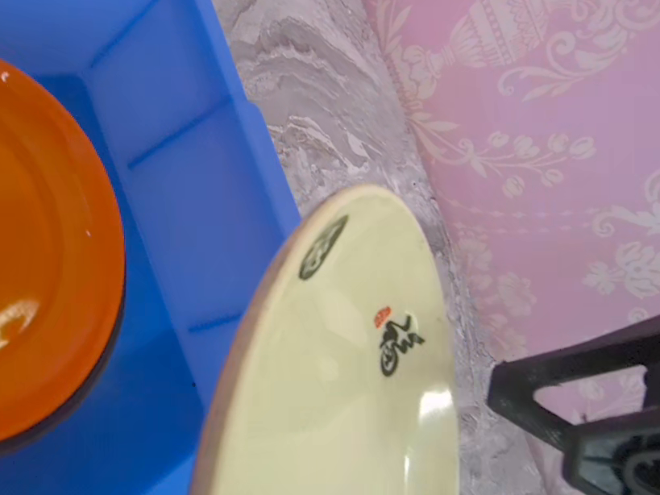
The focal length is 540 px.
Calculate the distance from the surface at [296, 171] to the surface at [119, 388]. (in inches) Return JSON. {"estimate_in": 9.8}
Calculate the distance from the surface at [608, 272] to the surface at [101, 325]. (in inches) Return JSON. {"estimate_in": 23.8}
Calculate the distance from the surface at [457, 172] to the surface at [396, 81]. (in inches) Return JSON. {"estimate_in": 5.3}
